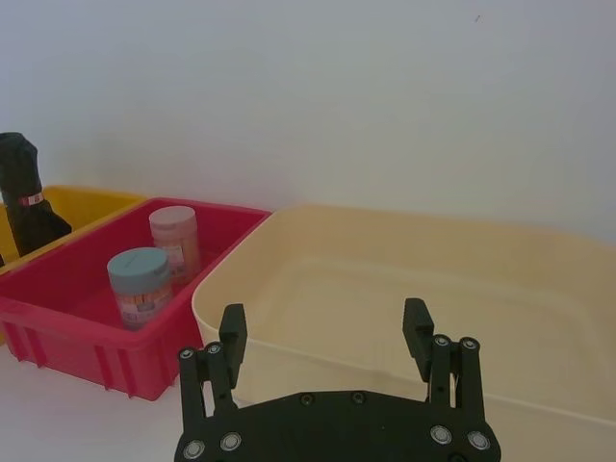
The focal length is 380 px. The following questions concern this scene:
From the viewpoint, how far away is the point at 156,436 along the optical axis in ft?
0.902

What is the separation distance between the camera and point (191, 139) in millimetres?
488

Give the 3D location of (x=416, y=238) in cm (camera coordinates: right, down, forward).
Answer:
(12.4, 0.8, 43.8)

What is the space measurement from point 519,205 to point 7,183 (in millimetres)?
565

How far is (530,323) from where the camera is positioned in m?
0.371

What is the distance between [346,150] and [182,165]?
228mm

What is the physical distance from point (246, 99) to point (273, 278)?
212 millimetres

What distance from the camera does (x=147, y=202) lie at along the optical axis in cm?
49.5

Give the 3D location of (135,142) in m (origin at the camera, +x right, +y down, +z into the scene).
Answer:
(-0.239, -0.121, 0.516)

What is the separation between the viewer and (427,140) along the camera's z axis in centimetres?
39.2

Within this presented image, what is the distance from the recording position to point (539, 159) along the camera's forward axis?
0.363 m

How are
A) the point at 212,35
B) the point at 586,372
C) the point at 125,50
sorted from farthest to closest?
the point at 125,50, the point at 212,35, the point at 586,372

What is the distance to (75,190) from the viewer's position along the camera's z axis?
54.4 cm

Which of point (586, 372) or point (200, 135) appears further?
point (200, 135)

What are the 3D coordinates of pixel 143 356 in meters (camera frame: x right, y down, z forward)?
(-0.120, 0.091, 0.273)

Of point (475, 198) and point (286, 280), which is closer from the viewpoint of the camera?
point (475, 198)

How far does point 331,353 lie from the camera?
35.3cm

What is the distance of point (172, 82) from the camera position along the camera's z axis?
460 mm

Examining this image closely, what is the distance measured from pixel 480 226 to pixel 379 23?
0.231m

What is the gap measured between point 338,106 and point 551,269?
28.4 cm

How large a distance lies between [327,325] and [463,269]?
0.169m

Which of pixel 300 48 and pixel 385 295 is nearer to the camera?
pixel 300 48

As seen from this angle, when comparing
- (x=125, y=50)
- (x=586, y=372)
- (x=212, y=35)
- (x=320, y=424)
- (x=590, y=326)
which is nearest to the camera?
(x=320, y=424)
